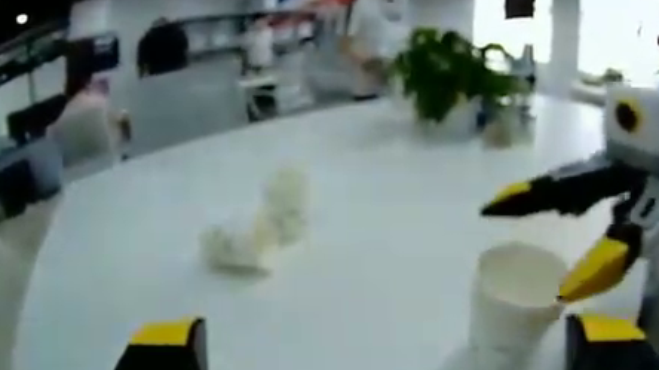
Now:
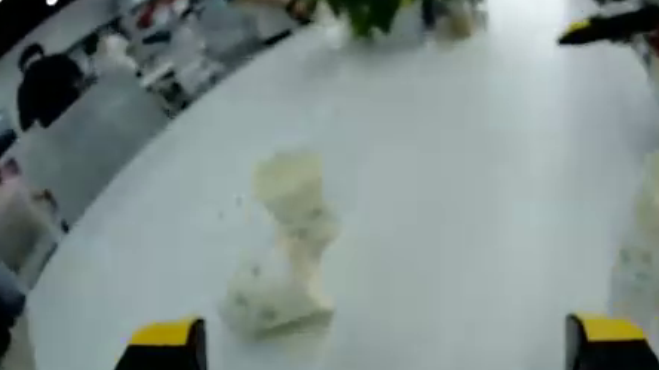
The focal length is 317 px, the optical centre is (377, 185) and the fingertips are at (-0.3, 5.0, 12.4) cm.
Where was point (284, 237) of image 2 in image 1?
[263, 214]
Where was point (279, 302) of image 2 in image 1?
[236, 244]
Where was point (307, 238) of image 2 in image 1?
[281, 228]
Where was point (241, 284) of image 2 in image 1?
[222, 225]
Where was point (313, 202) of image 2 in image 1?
[294, 204]
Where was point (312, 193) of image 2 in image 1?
[295, 197]
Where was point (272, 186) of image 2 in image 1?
[274, 182]
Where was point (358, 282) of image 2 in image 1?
[295, 266]
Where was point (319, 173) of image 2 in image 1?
[308, 187]
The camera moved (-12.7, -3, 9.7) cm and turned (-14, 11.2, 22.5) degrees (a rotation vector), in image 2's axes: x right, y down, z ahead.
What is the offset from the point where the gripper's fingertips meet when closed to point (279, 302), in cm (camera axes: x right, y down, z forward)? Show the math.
Match in image 1: (236, 244)
Lens distortion: small
Without the rotation = (236, 244) rotated by (14, -11.2, -22.5) degrees = (184, 235)
Parallax in x = 184 − 279 = -95 px
Pixels from centre = 184 − 377 = -193 px
Depth = (focal length × move right − pixels from centre × move ahead) ÷ parallax = (317 × (-12.7) − (-193) × 9.7) ÷ (-95) = (-4025.9 − (-1872.1)) ÷ (-95) = -2153.8 ÷ (-95) = 22.7 cm
Right of the camera ≈ -7.6 cm
Down from the camera ≈ 9.1 cm
Offset = (right, down, depth) − fingertips = (-7.6, 9.1, 22.7) − (-0.3, 5.0, 12.4) = (-7.3, 4.1, 10.3) cm
If I closed now, would that point be between the fingertips? no
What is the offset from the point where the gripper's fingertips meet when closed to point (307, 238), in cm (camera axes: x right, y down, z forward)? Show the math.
Match in image 1: (281, 228)
Lens distortion: small
Without the rotation = (281, 228) rotated by (14, -11.2, -22.5) degrees = (223, 200)
Parallax in x = 223 − 307 = -84 px
Pixels from centre = 223 − 377 = -154 px
Depth = (focal length × move right − pixels from centre × move ahead) ÷ parallax = (317 × (-12.7) − (-154) × 9.7) ÷ (-84) = (-4025.9 − (-1493.8)) ÷ (-84) = -2532.1 ÷ (-84) = 30.1 cm
Right of the camera ≈ -6.8 cm
Down from the camera ≈ 5.2 cm
Offset = (right, down, depth) − fingertips = (-6.8, 5.2, 30.1) − (-0.3, 5.0, 12.4) = (-6.5, 0.2, 17.7) cm
If I closed now, would that point be between the fingertips? no
